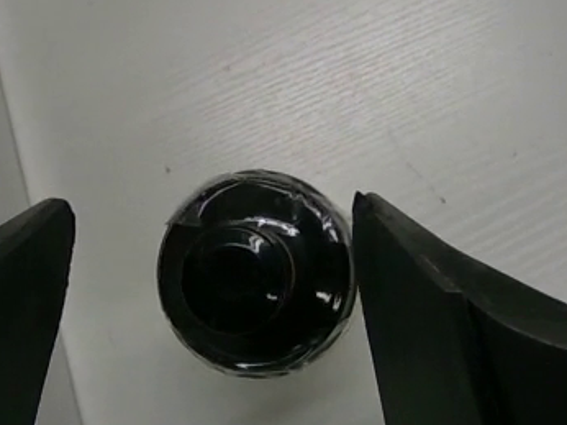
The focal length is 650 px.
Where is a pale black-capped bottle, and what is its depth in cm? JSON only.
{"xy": [258, 271], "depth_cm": 16.4}
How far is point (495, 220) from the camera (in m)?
0.27
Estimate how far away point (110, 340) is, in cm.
28.7
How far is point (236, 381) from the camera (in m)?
0.28
